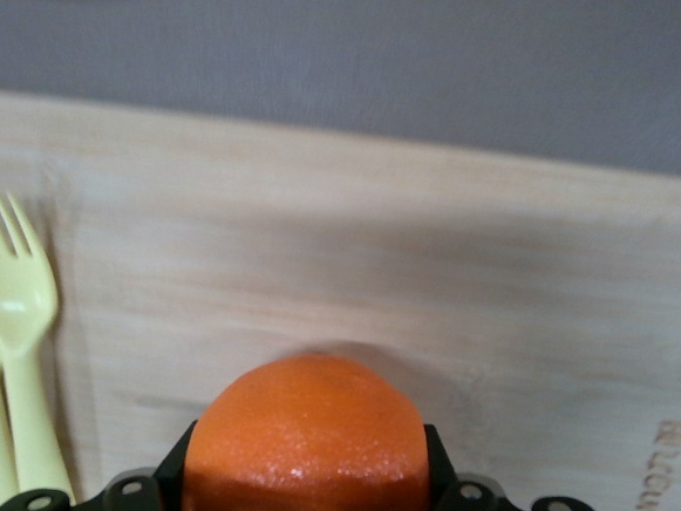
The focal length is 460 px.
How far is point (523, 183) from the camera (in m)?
0.150
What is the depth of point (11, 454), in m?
0.181
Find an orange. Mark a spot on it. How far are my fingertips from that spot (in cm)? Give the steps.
Where the fingertips would meet: pixel (313, 458), depth ≈ 16.4 cm
Orange: pixel (306, 462), depth ≈ 11.2 cm
Forward = object depth - fingertip depth = 11.2 - 16.4 = -5.2 cm
Right of the fingertips ≈ 0.1 cm
Down from the fingertips ≈ -1.9 cm
Straight-line distance = √(forward² + right² + down²) = √((-5.2)² + 0.1² + (-1.9)²) = 5.5 cm
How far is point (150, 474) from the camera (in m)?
0.122
